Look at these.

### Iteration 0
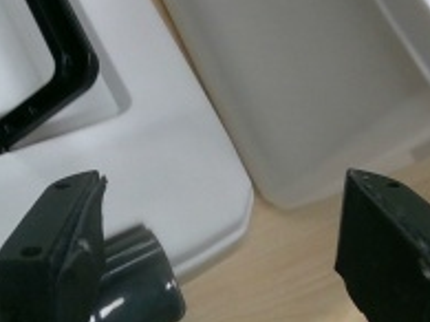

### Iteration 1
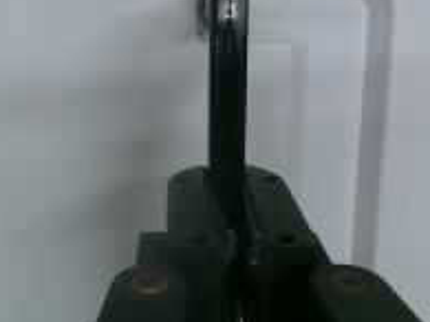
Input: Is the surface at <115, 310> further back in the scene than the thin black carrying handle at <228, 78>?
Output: No.
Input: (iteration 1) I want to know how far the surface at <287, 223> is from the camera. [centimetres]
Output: About 8.7 cm.
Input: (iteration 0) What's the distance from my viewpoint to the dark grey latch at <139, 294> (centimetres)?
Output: About 16.0 cm.
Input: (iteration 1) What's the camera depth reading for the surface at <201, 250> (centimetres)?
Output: About 7.9 cm.
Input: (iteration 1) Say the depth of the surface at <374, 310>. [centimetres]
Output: About 6.9 cm.
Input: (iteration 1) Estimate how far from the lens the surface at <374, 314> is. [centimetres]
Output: About 6.7 cm.
